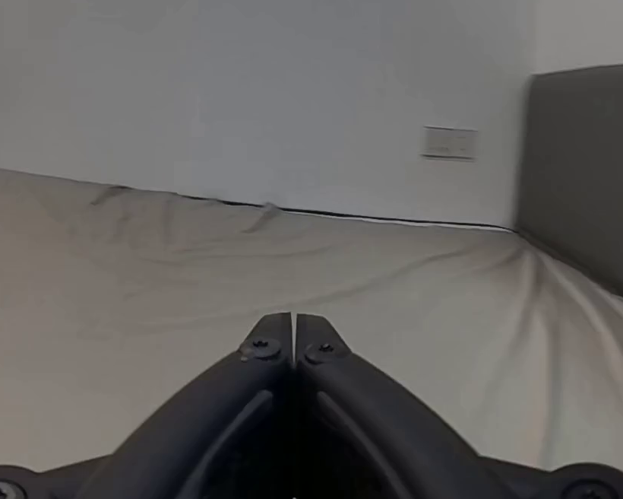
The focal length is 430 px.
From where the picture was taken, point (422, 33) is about 1.17 m away.
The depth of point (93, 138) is 1.28 m.
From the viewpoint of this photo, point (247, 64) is 1.21 m away.
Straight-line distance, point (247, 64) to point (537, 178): 0.95 m.
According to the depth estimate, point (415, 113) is 1.25 m from the camera.
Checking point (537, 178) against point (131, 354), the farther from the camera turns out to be point (537, 178).
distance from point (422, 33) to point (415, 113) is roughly 0.25 m
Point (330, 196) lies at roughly 1.34 m from the camera.
